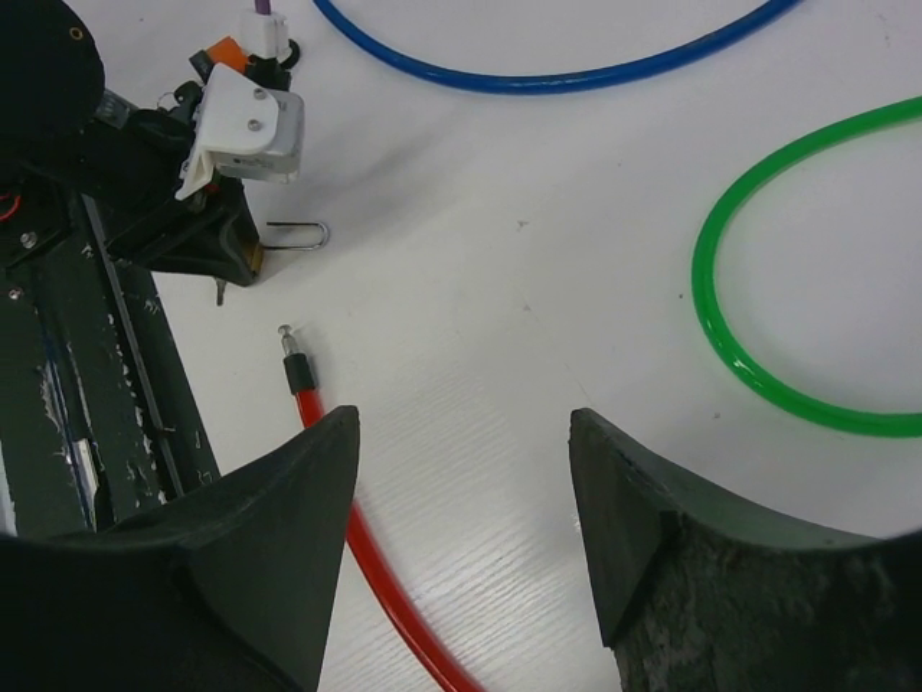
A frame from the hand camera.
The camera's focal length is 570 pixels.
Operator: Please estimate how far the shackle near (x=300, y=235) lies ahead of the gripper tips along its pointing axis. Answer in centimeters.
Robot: About 25.8 cm
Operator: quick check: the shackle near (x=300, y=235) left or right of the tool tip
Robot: Left
